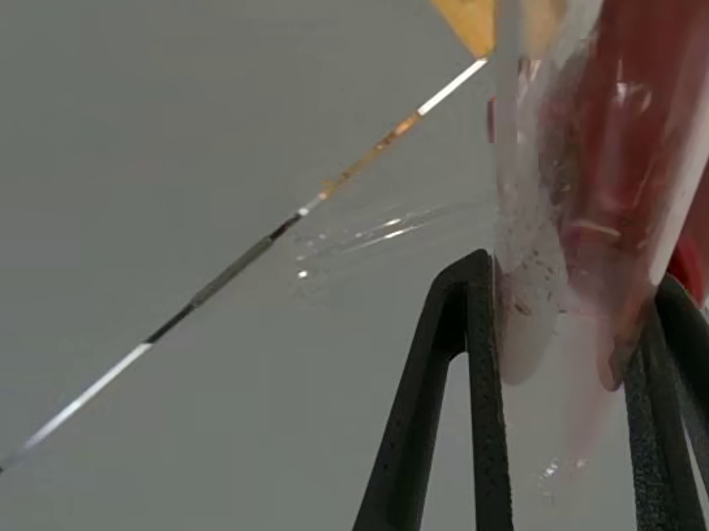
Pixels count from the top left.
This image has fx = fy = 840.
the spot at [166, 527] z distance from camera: 0.419m
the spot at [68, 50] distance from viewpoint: 0.404m
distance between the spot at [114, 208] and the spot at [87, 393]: 0.087m
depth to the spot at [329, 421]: 0.425m
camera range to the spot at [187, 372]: 0.417m
